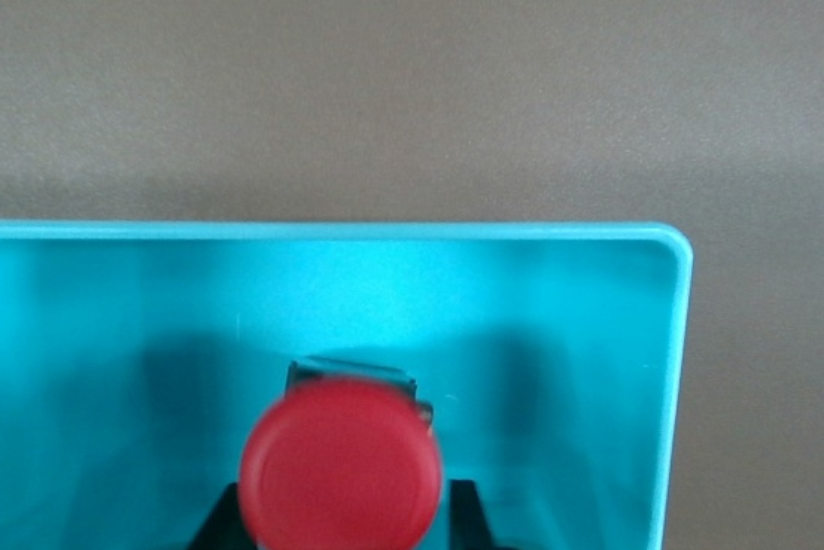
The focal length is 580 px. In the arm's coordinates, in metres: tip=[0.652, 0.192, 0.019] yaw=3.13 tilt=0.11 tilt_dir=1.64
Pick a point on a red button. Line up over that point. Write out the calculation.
Red button: at (341, 479)
Spot straight below the gripper: (357, 460)
Error right in the picture ≈ 0.001 m
Error up in the picture ≈ 0.032 m (as if seen from straight overhead; perspective puts the point's pixel below the landing spot)
Picture right, in the arm's axes = (cos(yaw), sin(yaw)) = (cos(3.13), sin(3.13)) = (-1.000, 0.012)
Picture up, in the arm's axes = (-sin(yaw), cos(yaw)) = (-0.012, -1.000)
Move = error right · picture right + error up · picture up = 0.001 · (-1.000, 0.012) + 0.032 · (-0.012, -1.000) = (-0.001, -0.032) m
New position = tip + move = (0.652, 0.192) + (-0.001, -0.032) = (0.651, 0.160) m
Length of the move = √((-0.001)² + (-0.032)²) = 0.032 m
Lined up before the move (within 0.02 m)? 0.032 ≥ 0.02, so no
